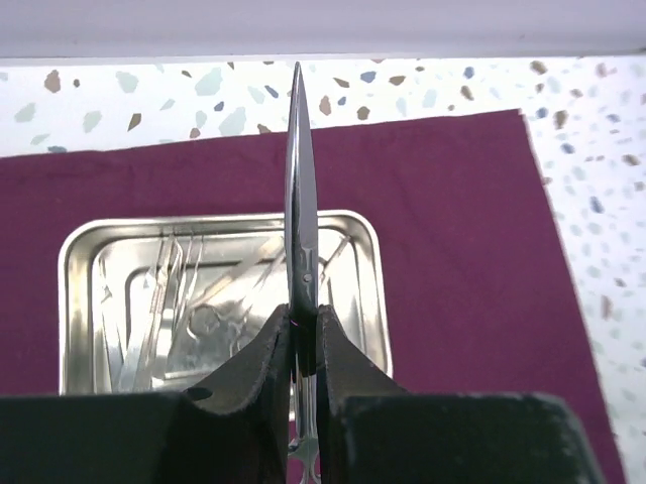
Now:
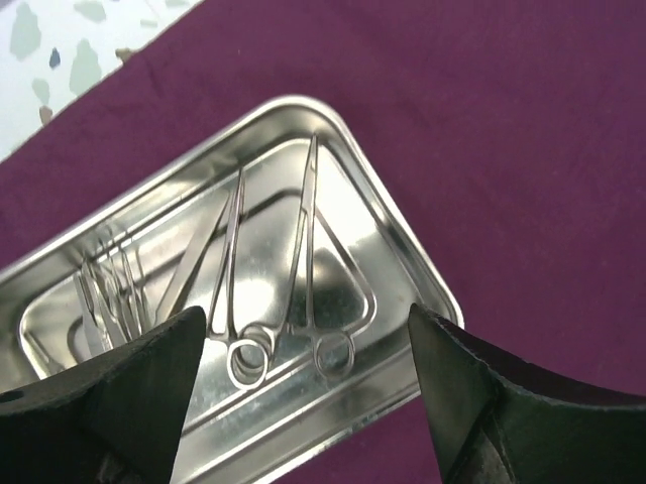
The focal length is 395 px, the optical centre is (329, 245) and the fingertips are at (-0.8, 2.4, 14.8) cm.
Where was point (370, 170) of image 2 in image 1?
[379, 273]
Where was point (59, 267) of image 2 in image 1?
[151, 230]
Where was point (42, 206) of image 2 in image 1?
[162, 186]
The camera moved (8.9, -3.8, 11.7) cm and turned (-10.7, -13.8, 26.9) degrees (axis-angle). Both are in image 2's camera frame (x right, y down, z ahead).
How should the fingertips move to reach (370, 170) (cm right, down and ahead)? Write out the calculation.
In image 1: (379, 273)
Lens distortion: small
Corrected for the turn = (379, 273) rotated by (10.7, 13.8, -26.9) degrees = (469, 150)
Disparity in x = 469 - 370 = 99 px
Pixels from centre = 469 - 329 = 140 px
Depth = (focal length × move right - pixels from centre × move ahead) / disparity = (395 × 8.9 - 140 × 11.7) / 99 = (3515.5 - 1638) / 99 = 1877.5 / 99 = 19.0 cm
Right of the camera = (x - centre x) × depth / focal length = (370 - 329) × 19.0 / 395 = 2.0 cm
Down from the camera = (y - centre y) × depth / focal length = (170 - 245) × 19.0 / 395 = -3.6 cm
Offset = (right, down, depth) - fingertips = (2.0, -3.6, 19.0) - (-0.8, 2.4, 14.8) = (2.8, -6.0, 4.2) cm
Between the fingers? no
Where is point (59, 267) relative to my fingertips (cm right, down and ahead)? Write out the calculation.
In image 1: (151, 230)
Lens distortion: small
Corrected for the turn = (151, 230) rotated by (10.7, 13.8, -26.9) degrees = (247, 217)
Disparity in x = 247 - 59 = 188 px
Pixels from centre = 247 - 329 = -82 px
Depth = (focal length × move right - pixels from centre × move ahead) / disparity = (395 × 8.9 - (-82) × 11.7) / 188 = (3515.5 - (-959.4)) / 188 = 4474.9 / 188 = 23.8 cm
Right of the camera ≈ -16.5 cm
Down from the camera ≈ 1.4 cm
Offset = (right, down, depth) - fingertips = (-16.5, 1.4, 23.8) - (-0.8, 2.4, 14.8) = (-15.7, -1.0, 9.0) cm
Between the fingers? no
